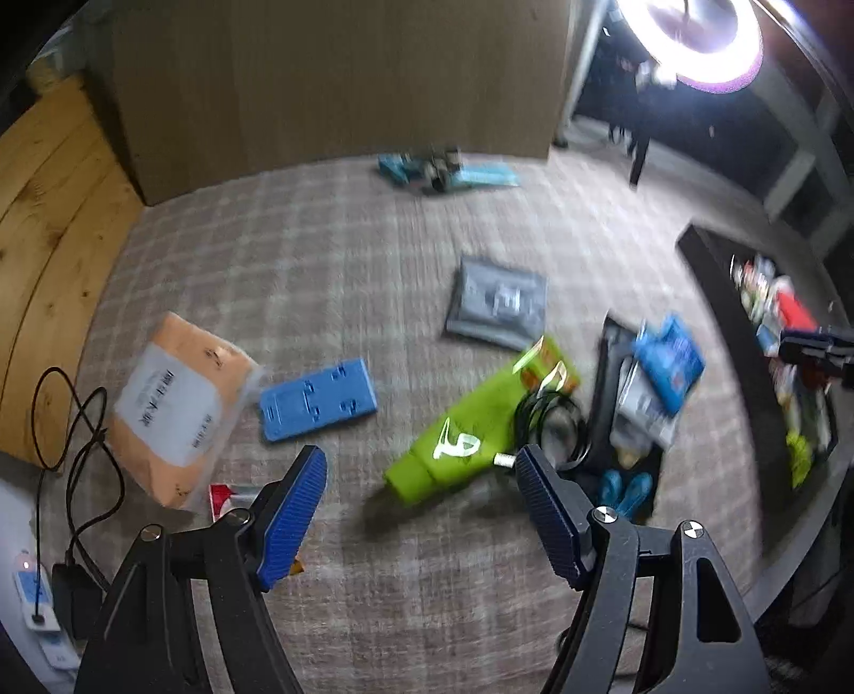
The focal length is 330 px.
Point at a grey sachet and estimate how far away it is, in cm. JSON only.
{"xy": [497, 310], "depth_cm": 22.3}
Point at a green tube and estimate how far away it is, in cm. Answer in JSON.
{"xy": [470, 427], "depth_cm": 18.0}
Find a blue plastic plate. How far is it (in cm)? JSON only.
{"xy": [318, 401], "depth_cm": 18.3}
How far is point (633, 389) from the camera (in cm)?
20.2
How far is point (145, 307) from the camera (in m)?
0.205
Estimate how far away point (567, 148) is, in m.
0.357
